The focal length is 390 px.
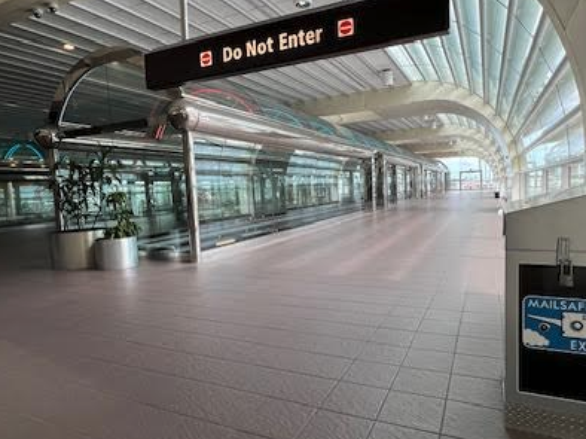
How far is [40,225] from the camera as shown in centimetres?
1888

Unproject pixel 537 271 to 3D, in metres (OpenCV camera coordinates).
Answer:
(1.19, 0.25, 1.81)

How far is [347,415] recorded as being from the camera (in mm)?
2071

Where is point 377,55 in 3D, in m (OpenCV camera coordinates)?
(2.03, -3.85, 9.13)

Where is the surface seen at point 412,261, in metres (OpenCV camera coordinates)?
(1.95, 0.67, 6.14)

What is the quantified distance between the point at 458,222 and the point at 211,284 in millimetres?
8553

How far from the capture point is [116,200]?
713cm

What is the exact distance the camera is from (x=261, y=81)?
10.9m

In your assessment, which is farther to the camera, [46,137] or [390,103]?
[390,103]

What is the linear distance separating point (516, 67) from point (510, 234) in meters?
9.40

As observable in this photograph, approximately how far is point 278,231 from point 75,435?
28.6ft

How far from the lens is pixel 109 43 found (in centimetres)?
816

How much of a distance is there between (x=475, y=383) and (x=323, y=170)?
13792 millimetres

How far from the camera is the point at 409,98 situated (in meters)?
11.8

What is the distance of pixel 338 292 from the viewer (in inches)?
180

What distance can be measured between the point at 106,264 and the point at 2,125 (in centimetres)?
1211

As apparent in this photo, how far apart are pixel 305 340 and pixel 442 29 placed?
259cm

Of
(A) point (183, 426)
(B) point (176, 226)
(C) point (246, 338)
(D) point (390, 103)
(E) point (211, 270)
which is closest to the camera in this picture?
(A) point (183, 426)

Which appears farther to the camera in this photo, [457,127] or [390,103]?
[457,127]

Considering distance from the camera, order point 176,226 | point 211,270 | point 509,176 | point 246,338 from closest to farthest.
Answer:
point 246,338 < point 211,270 < point 176,226 < point 509,176

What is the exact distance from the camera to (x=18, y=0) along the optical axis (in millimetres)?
5012

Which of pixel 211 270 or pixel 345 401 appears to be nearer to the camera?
pixel 345 401

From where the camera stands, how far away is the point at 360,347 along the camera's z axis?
9.71ft
